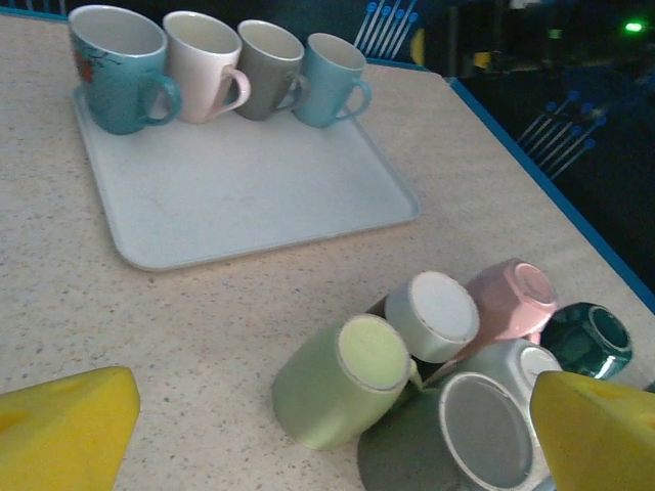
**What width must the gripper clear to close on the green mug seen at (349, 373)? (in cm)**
7 centimetres.

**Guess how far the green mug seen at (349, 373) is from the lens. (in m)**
0.25 metres.

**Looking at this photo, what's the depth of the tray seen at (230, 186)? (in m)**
0.45 metres.

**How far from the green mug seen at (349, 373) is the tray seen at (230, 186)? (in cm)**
27 centimetres.

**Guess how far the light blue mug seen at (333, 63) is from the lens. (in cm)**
50 centimetres.

